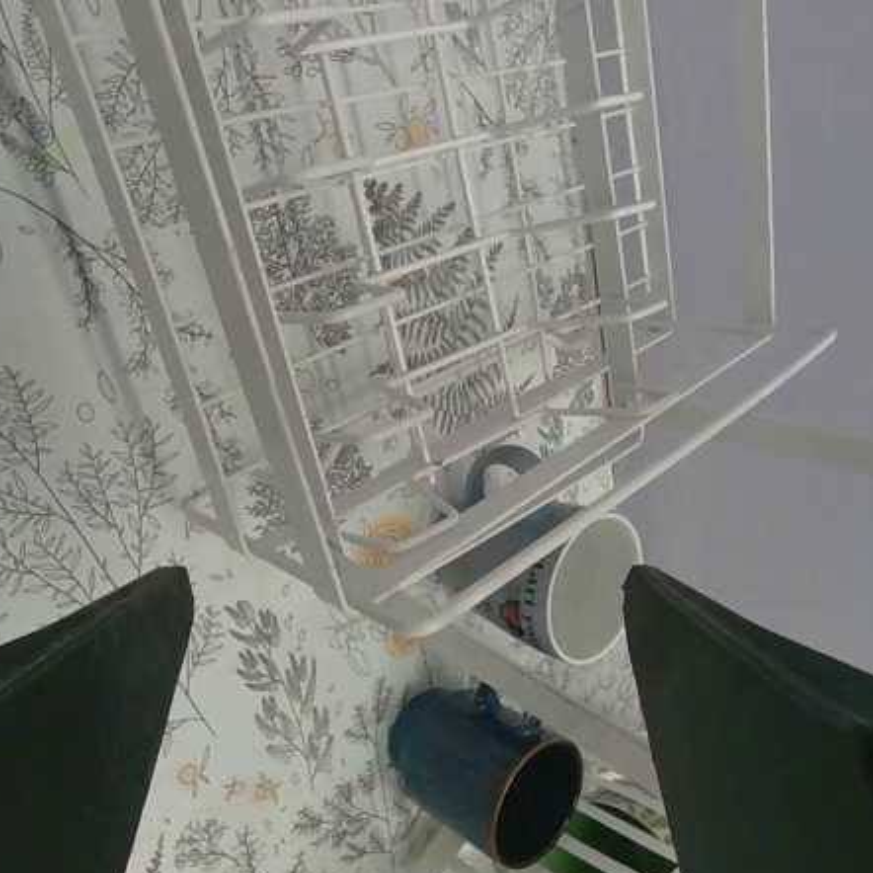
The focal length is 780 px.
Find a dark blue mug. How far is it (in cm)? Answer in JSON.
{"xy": [482, 765], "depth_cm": 34.7}
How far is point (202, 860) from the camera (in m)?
0.333
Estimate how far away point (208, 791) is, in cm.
32.9
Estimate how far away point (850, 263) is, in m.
0.361
